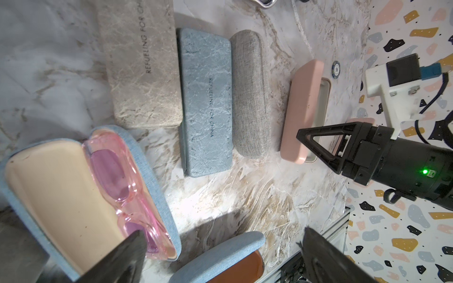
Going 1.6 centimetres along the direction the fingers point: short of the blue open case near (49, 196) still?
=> Yes
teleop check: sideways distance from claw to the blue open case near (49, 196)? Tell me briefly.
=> 14.2 centimetres left, more or less.
